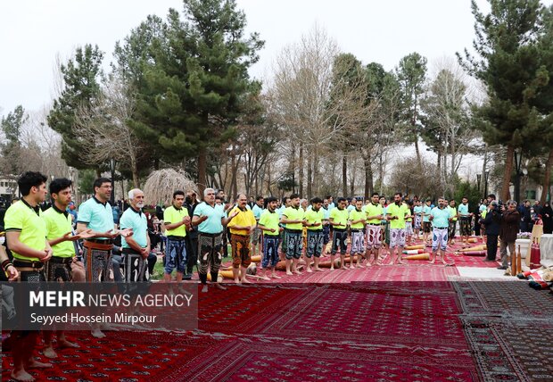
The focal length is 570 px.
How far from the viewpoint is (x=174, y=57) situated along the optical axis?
31.1m

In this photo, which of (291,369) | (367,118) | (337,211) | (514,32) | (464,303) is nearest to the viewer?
(291,369)

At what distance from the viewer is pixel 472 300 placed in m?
9.36

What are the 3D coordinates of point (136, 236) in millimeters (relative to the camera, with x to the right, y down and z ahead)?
(-1757, 578, 7148)

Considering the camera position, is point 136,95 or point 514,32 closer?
point 514,32

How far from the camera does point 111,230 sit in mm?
6566

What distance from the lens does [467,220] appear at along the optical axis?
72.7ft

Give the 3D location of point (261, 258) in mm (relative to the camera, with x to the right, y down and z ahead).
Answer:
(-347, 1586, 13375)

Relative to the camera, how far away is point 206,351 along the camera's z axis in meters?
5.80

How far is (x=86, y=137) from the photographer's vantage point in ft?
119

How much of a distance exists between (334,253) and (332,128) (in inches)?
813

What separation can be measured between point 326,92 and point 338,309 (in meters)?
23.8

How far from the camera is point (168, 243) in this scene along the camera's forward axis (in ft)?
30.5

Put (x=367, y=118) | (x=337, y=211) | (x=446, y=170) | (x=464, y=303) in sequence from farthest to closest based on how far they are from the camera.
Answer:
(x=446, y=170), (x=367, y=118), (x=337, y=211), (x=464, y=303)

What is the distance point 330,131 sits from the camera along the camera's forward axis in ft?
109

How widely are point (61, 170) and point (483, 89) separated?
135ft

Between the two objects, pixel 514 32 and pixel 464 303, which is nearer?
pixel 464 303

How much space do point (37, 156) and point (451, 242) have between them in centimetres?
4880

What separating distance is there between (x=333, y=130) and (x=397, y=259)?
17.1 meters

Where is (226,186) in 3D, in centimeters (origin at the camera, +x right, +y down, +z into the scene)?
(-471, -38, 5400)

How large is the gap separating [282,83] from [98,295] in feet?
87.6

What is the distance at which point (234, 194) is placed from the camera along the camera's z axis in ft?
143

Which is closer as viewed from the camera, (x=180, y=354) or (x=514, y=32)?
(x=180, y=354)
